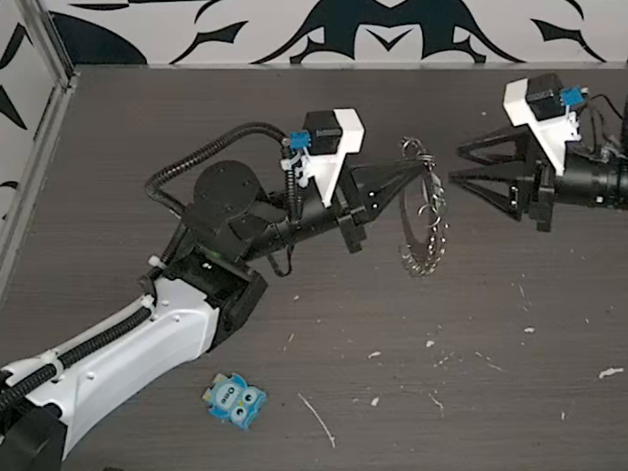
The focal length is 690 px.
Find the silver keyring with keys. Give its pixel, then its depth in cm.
(458, 274), 97.3 cm
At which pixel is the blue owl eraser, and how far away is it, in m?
(232, 398), 0.850 m
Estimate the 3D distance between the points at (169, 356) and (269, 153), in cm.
18.8
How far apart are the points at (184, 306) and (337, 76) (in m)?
0.735
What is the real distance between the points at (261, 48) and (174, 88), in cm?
17.5
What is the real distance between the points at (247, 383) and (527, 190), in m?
0.457
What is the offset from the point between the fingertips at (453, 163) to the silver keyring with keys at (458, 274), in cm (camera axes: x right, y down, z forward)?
4.6, 16.9, 28.4
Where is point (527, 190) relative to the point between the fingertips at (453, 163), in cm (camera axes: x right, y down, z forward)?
6.0, 2.3, -5.9
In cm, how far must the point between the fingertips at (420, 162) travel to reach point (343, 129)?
12.1
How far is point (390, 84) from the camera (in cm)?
124.3
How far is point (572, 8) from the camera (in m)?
1.187
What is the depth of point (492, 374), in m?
0.888
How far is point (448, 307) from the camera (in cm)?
94.8
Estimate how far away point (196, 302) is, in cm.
58.7
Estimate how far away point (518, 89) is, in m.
0.609
